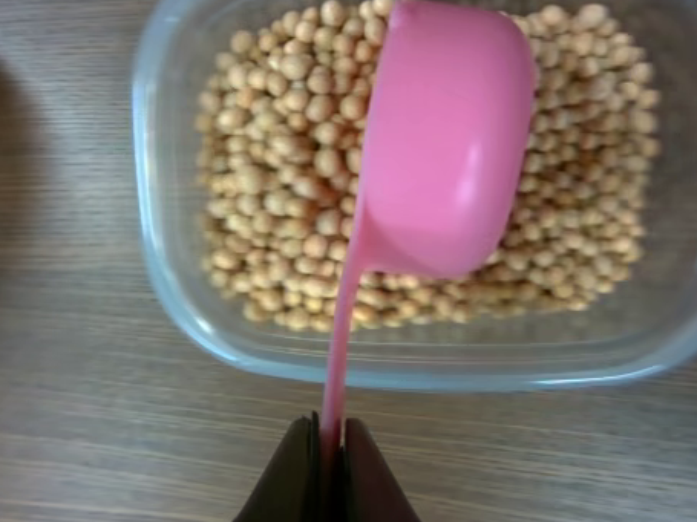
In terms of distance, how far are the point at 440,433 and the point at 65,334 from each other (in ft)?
0.58

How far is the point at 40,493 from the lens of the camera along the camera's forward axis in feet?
0.78

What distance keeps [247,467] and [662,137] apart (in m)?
0.22

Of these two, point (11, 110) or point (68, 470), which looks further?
point (68, 470)

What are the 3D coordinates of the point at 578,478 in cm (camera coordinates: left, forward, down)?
(-9.6, 20.9, 9.1)

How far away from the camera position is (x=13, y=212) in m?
0.22

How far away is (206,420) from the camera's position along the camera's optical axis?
8.79 inches

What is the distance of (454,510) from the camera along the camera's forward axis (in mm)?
217

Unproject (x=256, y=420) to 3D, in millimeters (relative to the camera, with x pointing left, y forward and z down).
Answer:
(41, 221, 71)

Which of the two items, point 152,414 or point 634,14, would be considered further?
point 152,414

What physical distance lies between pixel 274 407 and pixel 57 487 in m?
0.12

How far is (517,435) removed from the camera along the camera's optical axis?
0.21m

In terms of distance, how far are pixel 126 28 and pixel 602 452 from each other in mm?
263

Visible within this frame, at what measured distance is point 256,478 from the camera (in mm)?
225

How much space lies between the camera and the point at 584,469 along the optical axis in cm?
20.8

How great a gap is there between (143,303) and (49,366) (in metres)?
0.06

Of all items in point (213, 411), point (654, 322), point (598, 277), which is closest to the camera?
point (598, 277)

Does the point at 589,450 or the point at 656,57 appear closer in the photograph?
the point at 656,57

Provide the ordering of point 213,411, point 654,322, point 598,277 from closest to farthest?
point 598,277, point 654,322, point 213,411

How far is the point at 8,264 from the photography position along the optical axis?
0.22 meters

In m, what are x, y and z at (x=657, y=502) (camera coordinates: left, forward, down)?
(-0.127, 0.207, 0.100)

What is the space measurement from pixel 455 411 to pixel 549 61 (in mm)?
138

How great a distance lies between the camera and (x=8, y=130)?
212mm
